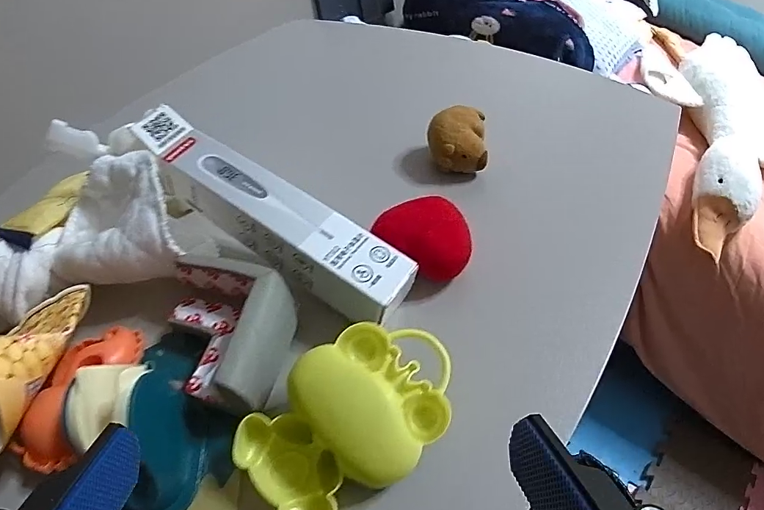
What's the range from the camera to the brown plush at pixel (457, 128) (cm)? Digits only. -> 24.3
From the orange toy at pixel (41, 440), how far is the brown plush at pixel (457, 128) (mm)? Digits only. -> 266
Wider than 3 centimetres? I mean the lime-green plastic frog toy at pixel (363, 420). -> yes
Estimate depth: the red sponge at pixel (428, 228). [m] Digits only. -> 0.202
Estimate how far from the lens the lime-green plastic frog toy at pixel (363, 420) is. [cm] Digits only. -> 14.0
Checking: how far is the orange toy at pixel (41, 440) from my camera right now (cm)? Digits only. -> 15.2
